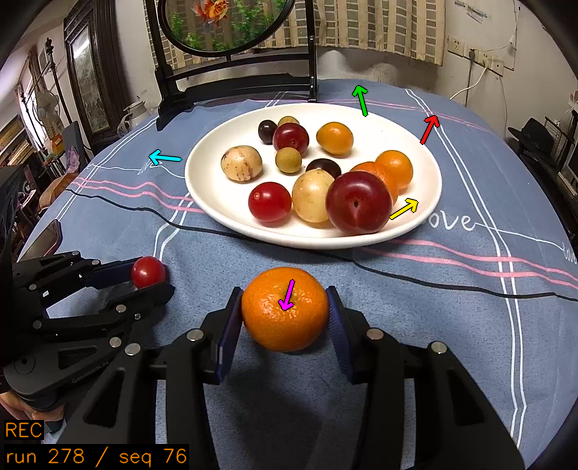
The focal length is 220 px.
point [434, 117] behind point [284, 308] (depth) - 19.4 cm
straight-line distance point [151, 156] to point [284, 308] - 33.5 cm
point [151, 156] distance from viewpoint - 29.5 cm
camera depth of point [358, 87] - 40.9 cm
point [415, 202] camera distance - 16.5 cm
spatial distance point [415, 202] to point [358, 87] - 40.2 cm
